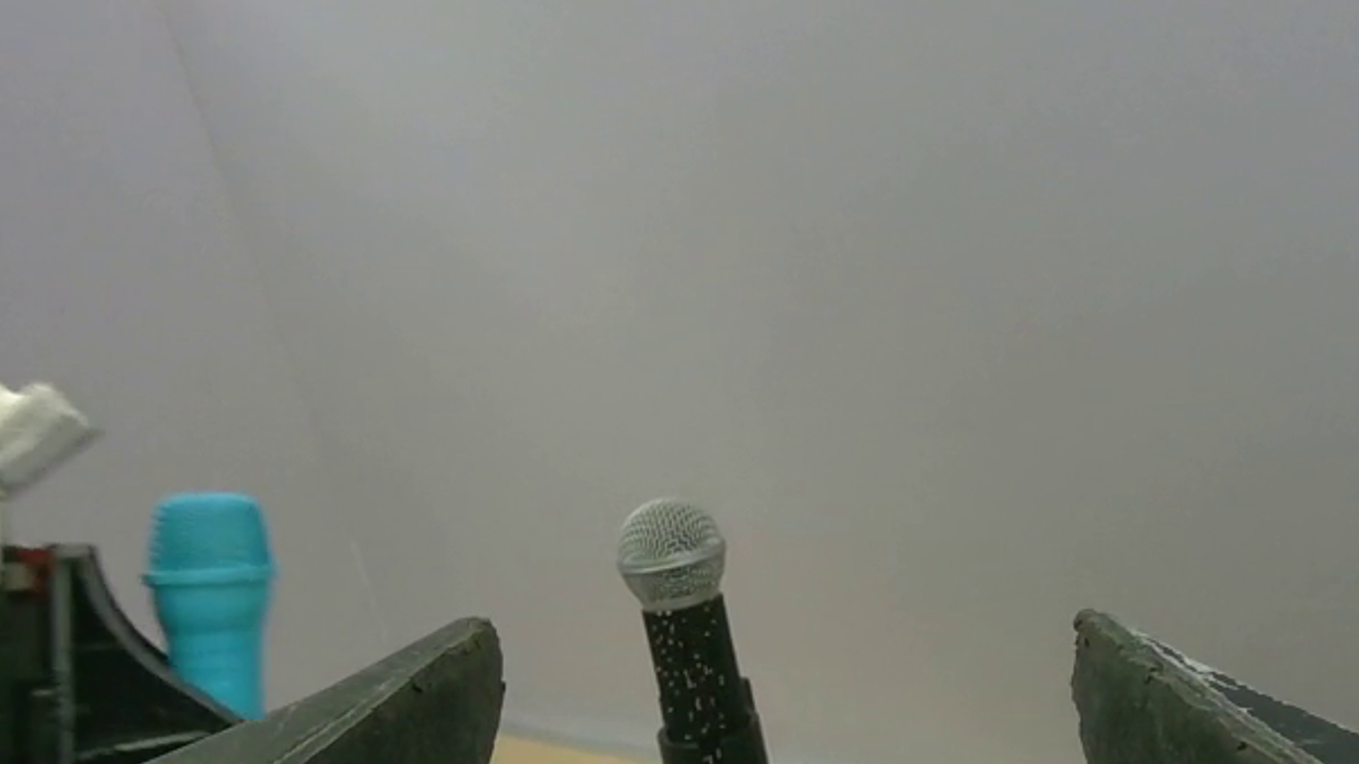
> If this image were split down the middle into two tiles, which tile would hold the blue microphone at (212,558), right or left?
left
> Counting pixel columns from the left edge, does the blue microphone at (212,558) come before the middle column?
yes
